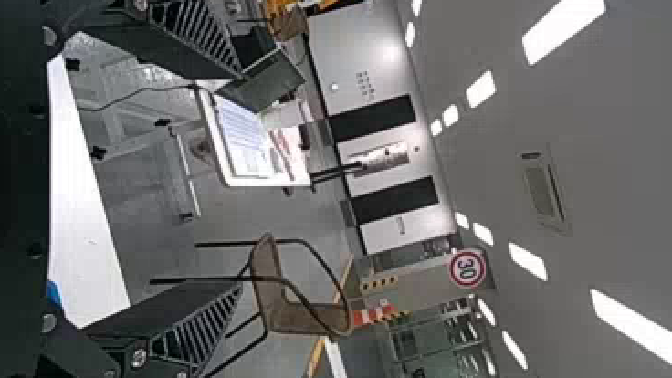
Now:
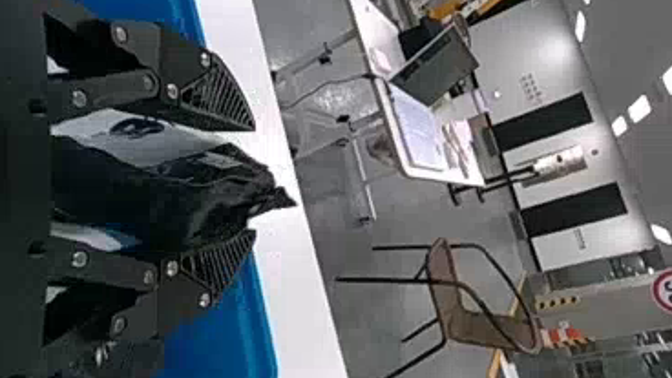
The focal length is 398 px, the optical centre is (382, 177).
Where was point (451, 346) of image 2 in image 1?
[273, 336]
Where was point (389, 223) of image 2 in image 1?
[215, 218]
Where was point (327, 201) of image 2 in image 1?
[142, 197]
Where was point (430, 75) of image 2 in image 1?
[257, 88]
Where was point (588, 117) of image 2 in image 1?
[413, 117]
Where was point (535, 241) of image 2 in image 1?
[363, 228]
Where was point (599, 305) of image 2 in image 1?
[412, 283]
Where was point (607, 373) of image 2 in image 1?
[417, 339]
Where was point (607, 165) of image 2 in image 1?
[425, 160]
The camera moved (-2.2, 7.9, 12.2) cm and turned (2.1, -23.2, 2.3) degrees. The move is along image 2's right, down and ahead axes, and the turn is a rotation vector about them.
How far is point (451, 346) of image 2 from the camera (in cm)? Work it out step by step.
Same point in image 1: (273, 336)
Lens distortion: small
Corrected for the turn = (273, 336) rotated by (-2.1, 23.2, -2.3) degrees = (443, 350)
Disparity in x = 443 - 451 = -8 px, too small to triangulate
Estimated depth ≈ 295.9 cm
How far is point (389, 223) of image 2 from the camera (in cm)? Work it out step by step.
Same point in image 1: (215, 218)
Lens distortion: small
Corrected for the turn = (215, 218) rotated by (-2.1, 23.2, -2.3) degrees = (387, 232)
Disparity in y = 232 - 223 = 9 px, too small to triangulate
Estimated depth ≈ 265.3 cm
